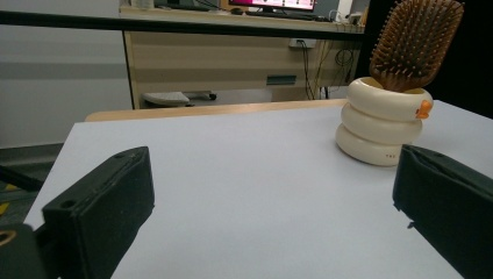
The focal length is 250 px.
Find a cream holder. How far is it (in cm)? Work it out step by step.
Position in the image: (383, 113)
Edges: (373, 163), (391, 90)
Span in the image = √((391 − 373)² + (163 − 90)²) = 75 px
Physical span ≈ 9.3 cm
Depth = focal length × physical span / span in the image = 250 × 9.3 / 75 = 31.0 cm
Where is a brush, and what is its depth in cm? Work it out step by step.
Position in the image: (423, 20)
Edges: (382, 28), (444, 55)
Span in the image = √((444 − 382)² + (55 − 28)²) = 68 px
Physical span ≈ 8.1 cm
Depth = focal length × physical span / span in the image = 250 × 8.1 / 68 = 29.8 cm
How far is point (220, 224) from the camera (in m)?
0.22
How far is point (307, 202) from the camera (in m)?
0.26
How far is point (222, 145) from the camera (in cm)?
34.5
